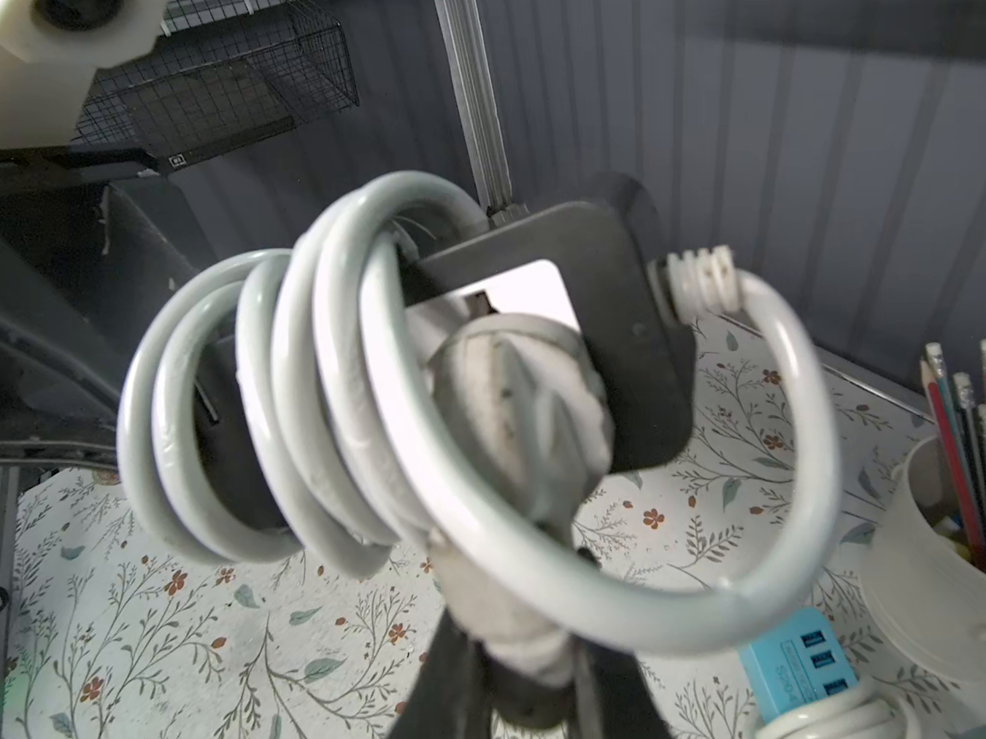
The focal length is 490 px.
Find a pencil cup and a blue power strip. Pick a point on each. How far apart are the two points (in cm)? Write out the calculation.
Pencil cup: at (954, 620), depth ≈ 27.3 cm
Blue power strip: at (798, 668), depth ≈ 27.1 cm
Difference in the image plane ≈ 9.1 cm
Depth difference = 27.3 - 27.1 = 0.2 cm
Straight-line distance = √(difference in the image plane² + depth difference²) = √(9.1² + 0.2²) = 9.1 cm
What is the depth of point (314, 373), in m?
0.080
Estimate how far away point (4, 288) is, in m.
0.111
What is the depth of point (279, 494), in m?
0.087
